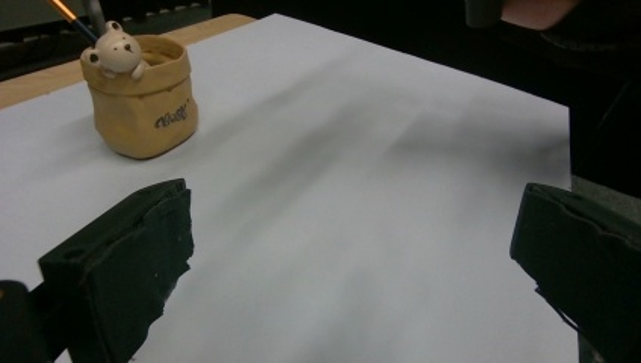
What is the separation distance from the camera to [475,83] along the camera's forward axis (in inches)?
19.16

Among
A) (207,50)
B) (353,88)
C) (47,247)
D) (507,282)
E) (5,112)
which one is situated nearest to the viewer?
(47,247)

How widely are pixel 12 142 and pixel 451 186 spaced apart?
0.388 meters

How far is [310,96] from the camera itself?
1.307 ft

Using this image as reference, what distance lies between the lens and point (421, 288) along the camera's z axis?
0.735ft

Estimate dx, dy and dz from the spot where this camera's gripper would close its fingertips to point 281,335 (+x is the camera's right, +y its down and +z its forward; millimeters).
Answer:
(-32, 82, 77)

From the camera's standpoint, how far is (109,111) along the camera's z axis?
254mm

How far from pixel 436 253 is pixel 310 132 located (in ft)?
0.564

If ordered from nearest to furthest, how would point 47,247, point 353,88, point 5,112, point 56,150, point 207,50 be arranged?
1. point 47,247
2. point 56,150
3. point 5,112
4. point 353,88
5. point 207,50

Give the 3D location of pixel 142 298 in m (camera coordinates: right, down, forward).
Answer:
(-0.037, 0.024, 0.067)

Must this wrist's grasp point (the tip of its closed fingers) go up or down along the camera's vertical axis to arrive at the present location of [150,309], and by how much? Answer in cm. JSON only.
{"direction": "down", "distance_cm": 2.0}

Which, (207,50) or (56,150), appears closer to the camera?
(56,150)

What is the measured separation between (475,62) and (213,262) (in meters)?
0.578

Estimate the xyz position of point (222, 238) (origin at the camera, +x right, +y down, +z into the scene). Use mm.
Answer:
(-70, 40, 233)

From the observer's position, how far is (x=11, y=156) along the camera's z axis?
267 millimetres

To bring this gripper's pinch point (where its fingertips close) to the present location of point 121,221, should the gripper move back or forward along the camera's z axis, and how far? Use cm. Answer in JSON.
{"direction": "back", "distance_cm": 4.7}

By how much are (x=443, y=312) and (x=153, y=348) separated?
0.573 ft

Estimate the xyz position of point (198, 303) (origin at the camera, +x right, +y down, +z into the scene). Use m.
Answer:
(-0.074, 0.073, 0.198)

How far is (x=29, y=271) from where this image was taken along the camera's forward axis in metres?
0.199

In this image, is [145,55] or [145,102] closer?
[145,102]

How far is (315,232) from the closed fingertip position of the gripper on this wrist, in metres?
0.139

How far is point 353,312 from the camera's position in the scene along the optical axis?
0.206 meters

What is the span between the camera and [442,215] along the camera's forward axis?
0.910ft

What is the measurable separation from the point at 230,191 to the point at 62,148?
0.502 feet

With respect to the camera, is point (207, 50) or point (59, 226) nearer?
point (59, 226)

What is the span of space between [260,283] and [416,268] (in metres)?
0.110

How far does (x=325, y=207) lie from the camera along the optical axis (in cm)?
26.7
